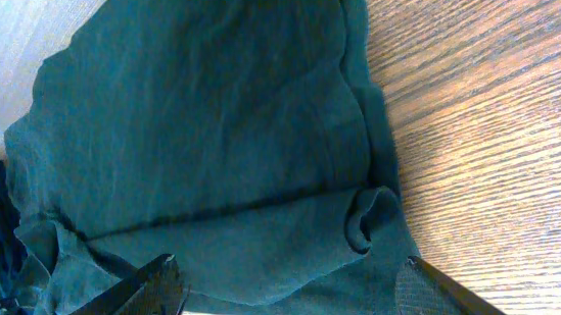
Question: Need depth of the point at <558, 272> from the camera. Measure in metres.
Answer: The point at <558, 272> sits about 0.11 metres away.

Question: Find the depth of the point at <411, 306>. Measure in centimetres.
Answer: I'd say 8 centimetres.

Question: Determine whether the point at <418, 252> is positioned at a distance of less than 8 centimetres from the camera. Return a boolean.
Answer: False

